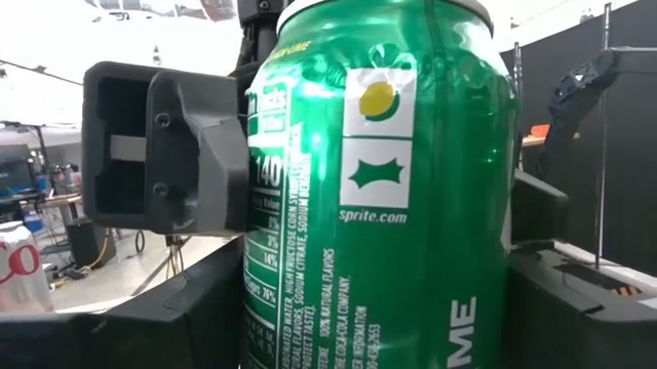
### If a cord tied at the lens exactly reached the green can at pixel 384,107, would it be too short for the tall white can at pixel 26,297?
yes

### Which direction word would guide someone correctly about where the tall white can at pixel 26,297 is relative to the green can at pixel 384,107, left or right?
left

### To bring the camera into contact with one of the green can at pixel 384,107 or the tall white can at pixel 26,297, which needs more travel?
the tall white can

### Held up as a printed transparency and seen from its printed side, which side of the green can at pixel 384,107 would the tall white can at pixel 26,297 be on, left or right?
left

